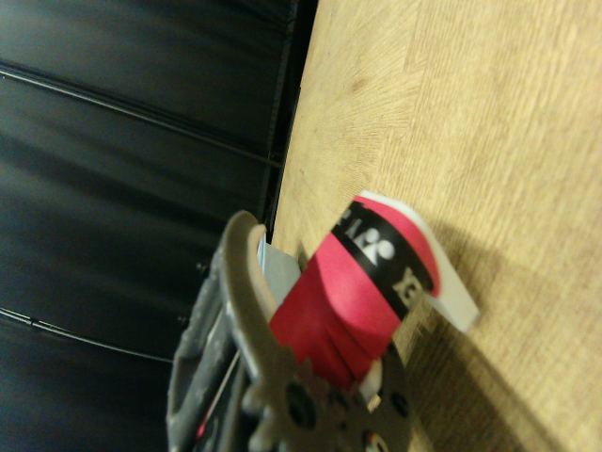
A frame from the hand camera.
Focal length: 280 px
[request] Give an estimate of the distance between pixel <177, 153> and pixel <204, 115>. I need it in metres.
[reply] Approximately 0.103 m
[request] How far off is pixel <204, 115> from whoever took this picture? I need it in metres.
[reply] Approximately 0.617 m
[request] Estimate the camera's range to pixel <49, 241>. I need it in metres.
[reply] Approximately 0.565 m
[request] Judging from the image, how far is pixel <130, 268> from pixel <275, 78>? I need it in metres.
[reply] Approximately 0.526 m
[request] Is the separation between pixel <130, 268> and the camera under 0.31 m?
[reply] No
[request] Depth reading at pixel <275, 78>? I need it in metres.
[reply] Approximately 0.643 m
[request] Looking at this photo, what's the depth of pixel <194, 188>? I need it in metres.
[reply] Approximately 0.609 m
